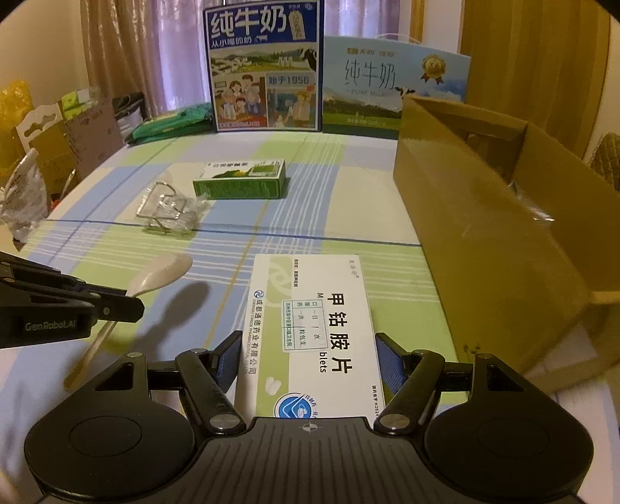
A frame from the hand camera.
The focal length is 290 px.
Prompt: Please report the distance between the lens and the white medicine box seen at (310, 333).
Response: 13.7 cm

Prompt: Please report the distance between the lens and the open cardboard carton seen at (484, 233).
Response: 16.3 cm

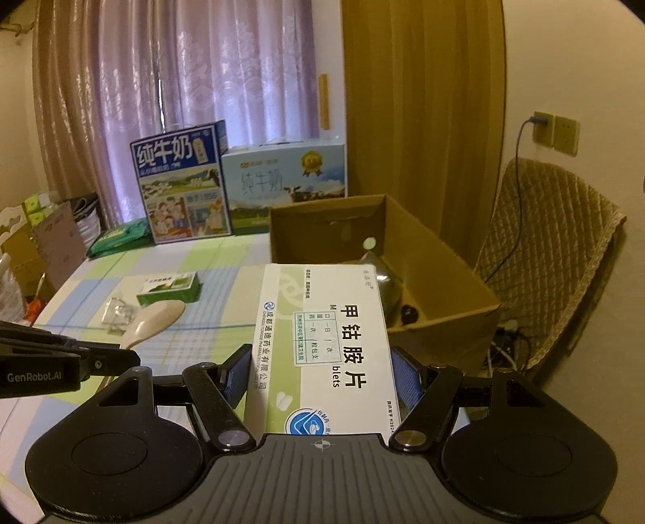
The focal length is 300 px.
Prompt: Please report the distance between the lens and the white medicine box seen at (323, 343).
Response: 13.9 cm

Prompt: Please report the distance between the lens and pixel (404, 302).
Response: 47.6 cm

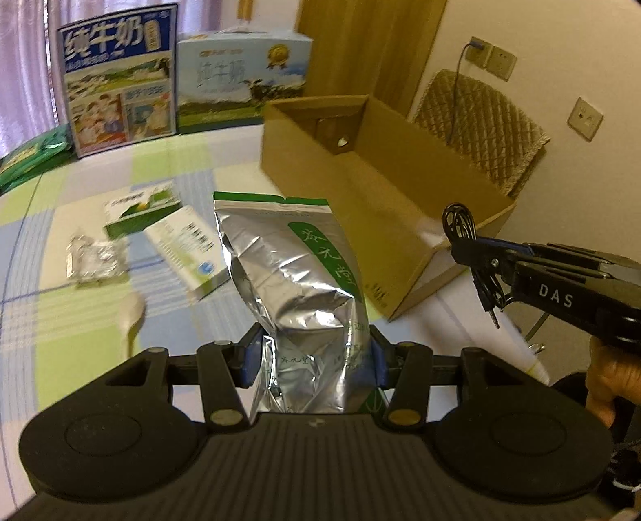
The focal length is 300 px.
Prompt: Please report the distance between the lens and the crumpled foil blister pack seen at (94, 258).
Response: 31.2 cm

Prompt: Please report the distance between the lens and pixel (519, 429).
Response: 4.8 cm

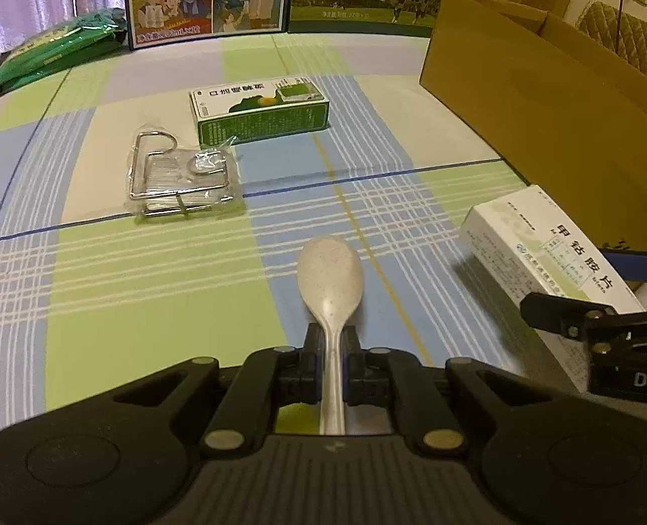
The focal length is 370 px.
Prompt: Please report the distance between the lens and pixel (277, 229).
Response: 25.2 cm

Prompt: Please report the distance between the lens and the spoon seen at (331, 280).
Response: 17.1 cm

